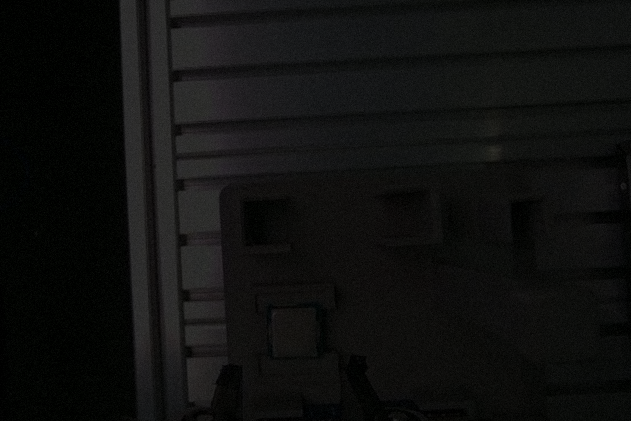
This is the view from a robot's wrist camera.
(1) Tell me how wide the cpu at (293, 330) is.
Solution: 36mm
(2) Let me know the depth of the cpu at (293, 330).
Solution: 303mm
